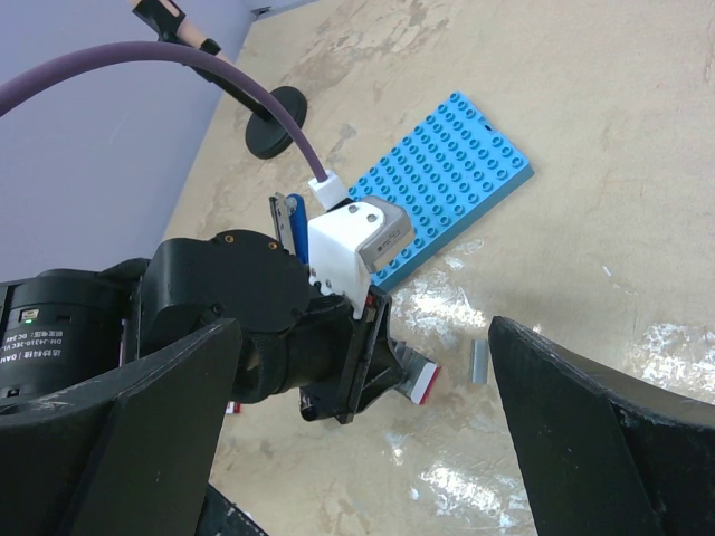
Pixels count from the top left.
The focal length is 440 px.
Comparing the point at 524,91 and the point at 106,279, the more distant object is the point at 524,91.
distance from the point at 524,91 to the point at 117,347 is roughly 0.406m
As the crow flies, the point at 444,136 to the point at 39,369 is 0.377m.
From the lens, the point at 117,347 is about 0.227m away.
Looking at the point at 39,369 and the point at 136,462, what sits nearer the lens is the point at 136,462.
